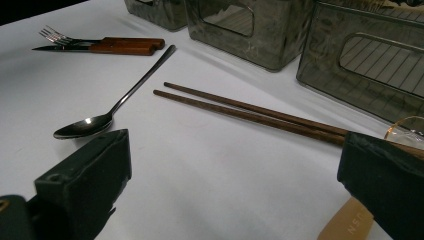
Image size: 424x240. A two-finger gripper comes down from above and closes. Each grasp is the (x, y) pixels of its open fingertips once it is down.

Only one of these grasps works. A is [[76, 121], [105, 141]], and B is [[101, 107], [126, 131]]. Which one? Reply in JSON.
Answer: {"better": "A", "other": "slips"}

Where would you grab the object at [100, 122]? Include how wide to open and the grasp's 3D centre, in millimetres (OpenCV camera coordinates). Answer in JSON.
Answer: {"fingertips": [[79, 118], [103, 145]], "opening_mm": 51, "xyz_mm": [-109, 10, 194]}

